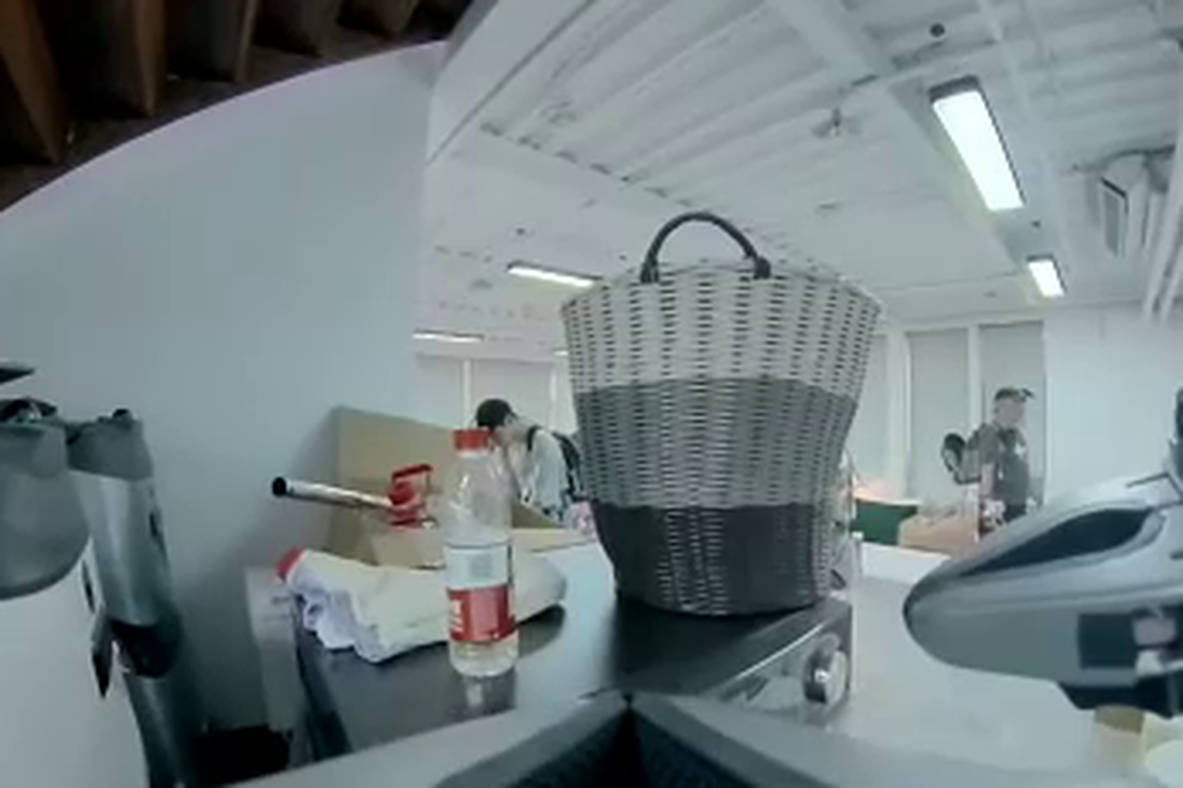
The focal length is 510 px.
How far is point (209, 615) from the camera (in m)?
1.279
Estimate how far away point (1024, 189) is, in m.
2.452
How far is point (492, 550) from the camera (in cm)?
43.6
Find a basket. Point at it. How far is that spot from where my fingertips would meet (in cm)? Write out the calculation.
Where the fingertips would meet: at (654, 673), depth ≈ 11.0 cm
Basket: at (717, 380), depth ≈ 56.6 cm
Ahead = object depth - fingertip depth = 56.6 - 11.0 = 45.6 cm
Right of the fingertips ≈ 10.3 cm
Down from the fingertips ≈ -11.7 cm
Total distance = sqrt(ahead^2 + right^2 + down^2) = sqrt(45.6^2 + 10.3^2 + (-11.7)^2) = 48.2 cm
